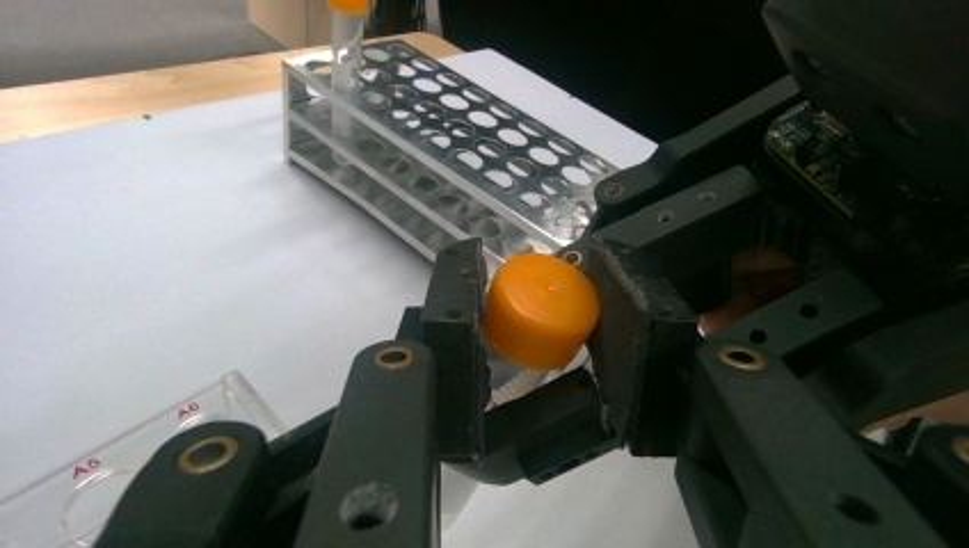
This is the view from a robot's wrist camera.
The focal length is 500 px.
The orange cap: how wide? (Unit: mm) 22 millimeters
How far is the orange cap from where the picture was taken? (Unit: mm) 95 millimeters
